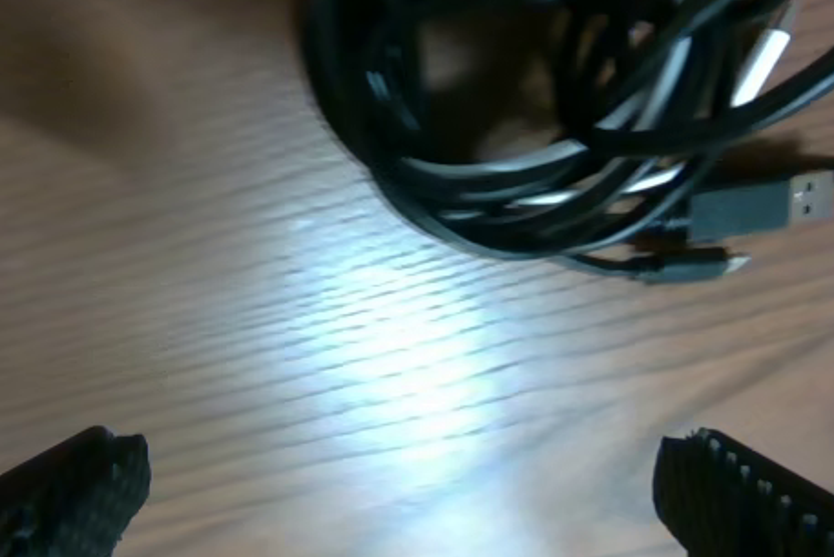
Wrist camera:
Which side of the frame, right or left, is free of the coil at x=548, y=92?
Answer:
left
If a reach ended at the coil at x=548, y=92 instead of the USB plug at x=767, y=205, which way must the arm go to fix it, left or right?
Answer:
right
